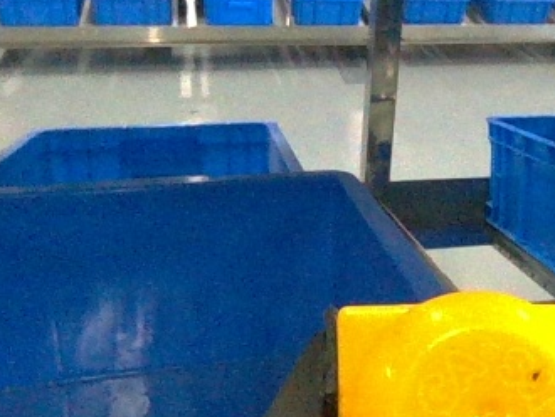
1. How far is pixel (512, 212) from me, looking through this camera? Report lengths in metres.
Around 0.950 m.
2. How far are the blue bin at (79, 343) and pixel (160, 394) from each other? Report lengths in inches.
Somewhere around 3.2 in.
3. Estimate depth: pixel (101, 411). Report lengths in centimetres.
Pixel (101, 411) sits about 56.1 cm away.
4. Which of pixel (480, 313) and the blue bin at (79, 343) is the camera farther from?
The blue bin at (79, 343), it's more distant.
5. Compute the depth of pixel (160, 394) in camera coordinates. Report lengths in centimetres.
It's 57.2 cm away.
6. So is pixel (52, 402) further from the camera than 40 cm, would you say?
Yep.
